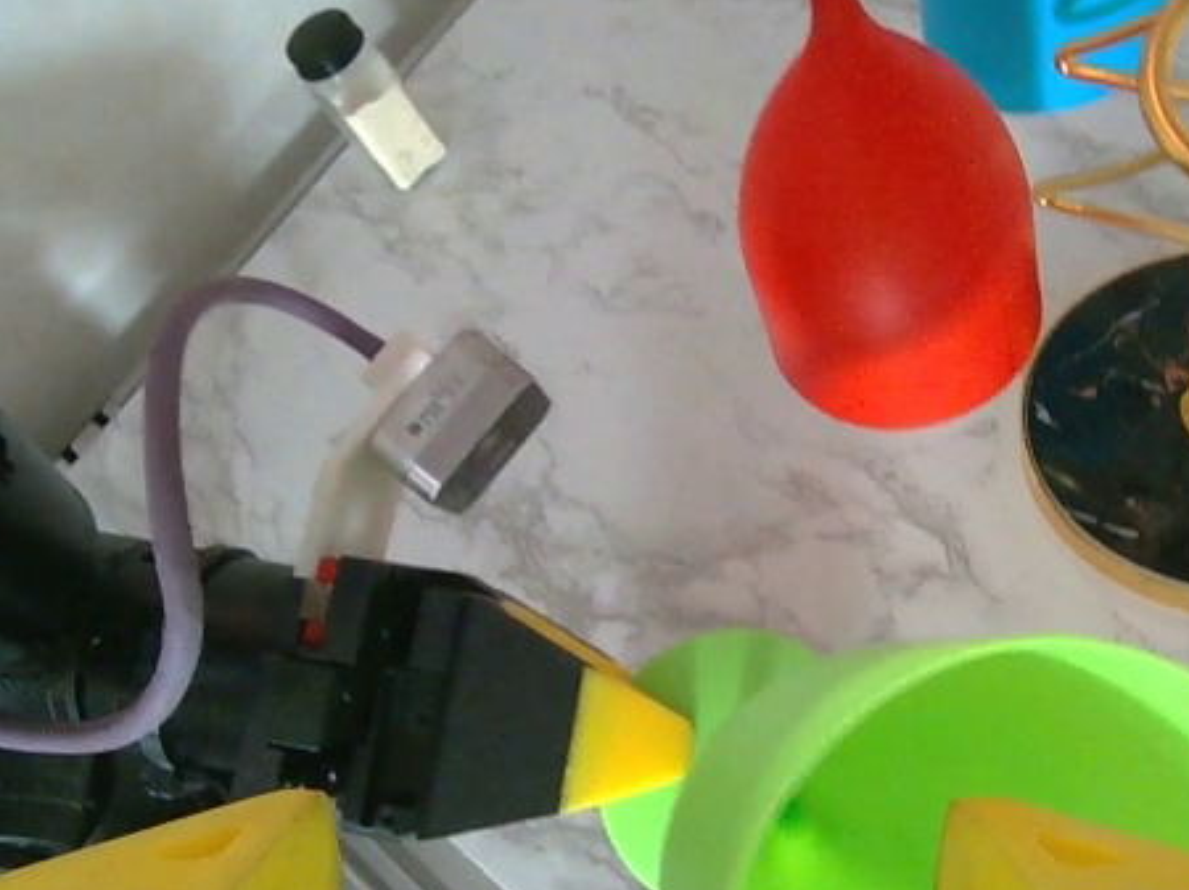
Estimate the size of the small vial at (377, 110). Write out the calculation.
Real size: about 10.7 cm
Edges: (306, 22), (425, 170)
Size in the image = sqrt((425 - 306)^2 + (170 - 22)^2) = 190 px
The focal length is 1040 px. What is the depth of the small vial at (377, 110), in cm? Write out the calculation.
Distance = focal length * real size / size in the image = 1040 * 10.7 / 190 = 58.6 cm
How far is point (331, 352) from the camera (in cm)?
61.0
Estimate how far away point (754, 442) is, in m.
0.485
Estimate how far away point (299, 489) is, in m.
0.568
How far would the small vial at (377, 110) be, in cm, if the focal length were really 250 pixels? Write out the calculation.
Distance = focal length * real size / size in the image = 250 * 10.7 / 190 = 14.1 cm
